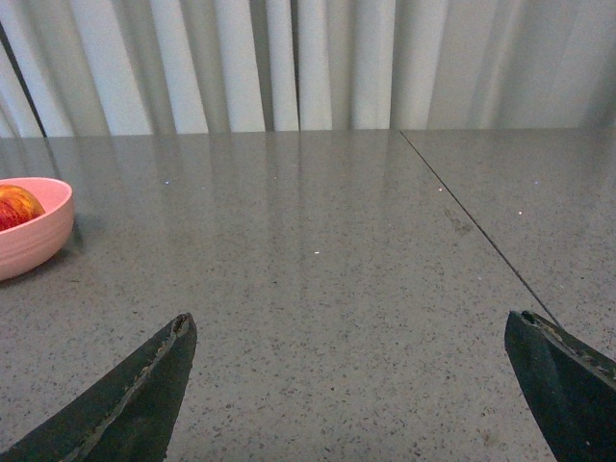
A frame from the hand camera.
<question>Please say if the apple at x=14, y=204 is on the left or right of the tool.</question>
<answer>left</answer>
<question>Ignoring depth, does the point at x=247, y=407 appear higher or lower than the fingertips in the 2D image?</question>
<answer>lower</answer>
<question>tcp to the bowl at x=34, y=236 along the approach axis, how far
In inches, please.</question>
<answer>7.1 inches</answer>
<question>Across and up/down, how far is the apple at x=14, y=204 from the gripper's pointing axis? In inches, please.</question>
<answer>10.2 inches to the left and 2.7 inches down</answer>
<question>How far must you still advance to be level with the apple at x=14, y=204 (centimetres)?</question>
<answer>21.6 centimetres</answer>
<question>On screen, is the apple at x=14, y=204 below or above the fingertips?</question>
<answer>above</answer>
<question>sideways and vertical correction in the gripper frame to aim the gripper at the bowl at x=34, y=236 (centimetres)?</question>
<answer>22.5 centimetres to the left and 8.0 centimetres down</answer>
